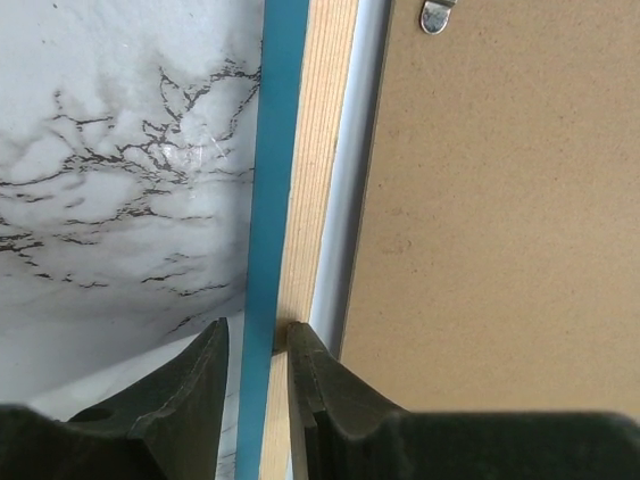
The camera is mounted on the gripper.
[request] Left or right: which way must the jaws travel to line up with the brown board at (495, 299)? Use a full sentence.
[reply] The brown board at (495, 299) lies to the gripper's right.
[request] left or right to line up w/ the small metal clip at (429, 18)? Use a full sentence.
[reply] Relative to the gripper, the small metal clip at (429, 18) is on the right.
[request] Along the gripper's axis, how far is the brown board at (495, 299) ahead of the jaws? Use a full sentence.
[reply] The forward offset of the brown board at (495, 299) from the gripper's fingertips along the gripper's pointing direction is 4.4 centimeters.
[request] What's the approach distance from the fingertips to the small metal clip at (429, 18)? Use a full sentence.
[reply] The axial distance from the jaws to the small metal clip at (429, 18) is 6.5 centimeters.
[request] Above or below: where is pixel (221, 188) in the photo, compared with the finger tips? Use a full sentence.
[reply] Pixel (221, 188) appears above the finger tips in the photo.
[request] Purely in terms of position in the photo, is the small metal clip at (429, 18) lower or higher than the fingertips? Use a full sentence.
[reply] The small metal clip at (429, 18) is higher in the photo.
